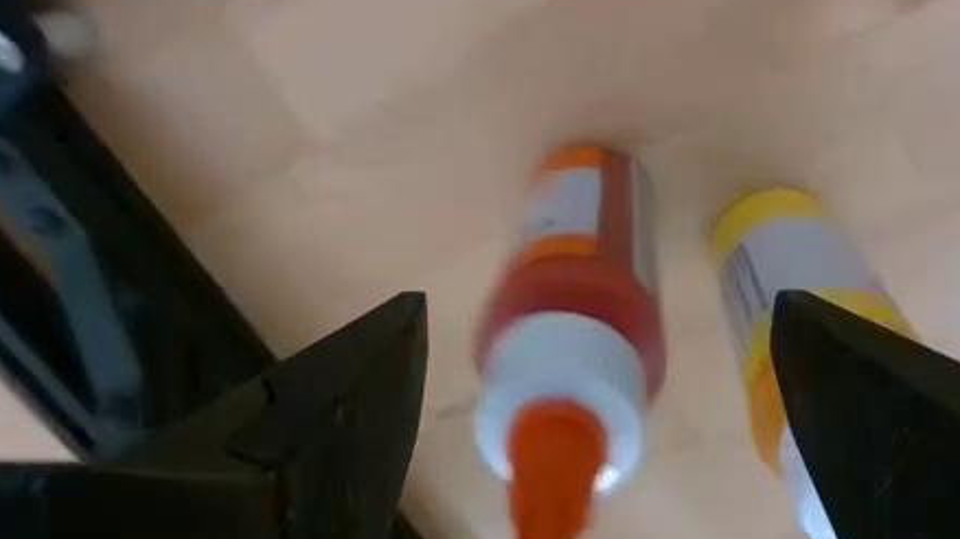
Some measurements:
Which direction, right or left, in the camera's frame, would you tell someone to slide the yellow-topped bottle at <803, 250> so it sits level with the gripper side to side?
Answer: Left
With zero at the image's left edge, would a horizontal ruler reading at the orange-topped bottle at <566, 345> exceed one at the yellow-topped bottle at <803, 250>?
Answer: No
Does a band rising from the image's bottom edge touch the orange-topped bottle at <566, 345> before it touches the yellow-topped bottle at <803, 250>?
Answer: Yes
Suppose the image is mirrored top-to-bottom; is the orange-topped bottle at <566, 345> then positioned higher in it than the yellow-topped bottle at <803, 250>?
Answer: Yes
